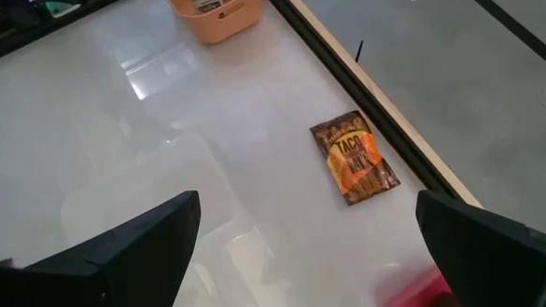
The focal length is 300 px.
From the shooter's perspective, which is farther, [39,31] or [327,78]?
[39,31]

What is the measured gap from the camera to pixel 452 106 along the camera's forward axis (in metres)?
1.352

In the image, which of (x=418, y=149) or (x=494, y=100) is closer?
(x=418, y=149)

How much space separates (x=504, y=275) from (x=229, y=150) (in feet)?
1.286

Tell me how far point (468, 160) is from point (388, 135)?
3.540 feet

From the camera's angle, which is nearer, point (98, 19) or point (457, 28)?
point (98, 19)

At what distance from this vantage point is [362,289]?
1.208ft

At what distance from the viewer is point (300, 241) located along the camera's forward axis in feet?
1.288

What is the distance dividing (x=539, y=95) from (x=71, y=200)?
1.799m

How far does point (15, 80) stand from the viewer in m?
0.512

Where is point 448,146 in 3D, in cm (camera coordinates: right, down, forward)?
(76.7, -2.9, 129.1)

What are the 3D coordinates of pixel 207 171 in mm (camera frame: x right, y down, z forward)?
(-92, 25, 433)

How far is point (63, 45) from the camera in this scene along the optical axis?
0.530 metres

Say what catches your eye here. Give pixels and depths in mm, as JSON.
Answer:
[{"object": "dark frame rail", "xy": [352, 71], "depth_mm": 452}]

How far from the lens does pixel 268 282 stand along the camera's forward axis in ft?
1.244

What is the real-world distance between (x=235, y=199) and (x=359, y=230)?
0.170 m

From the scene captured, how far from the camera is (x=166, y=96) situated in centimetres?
47.9

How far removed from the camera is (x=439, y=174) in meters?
0.395
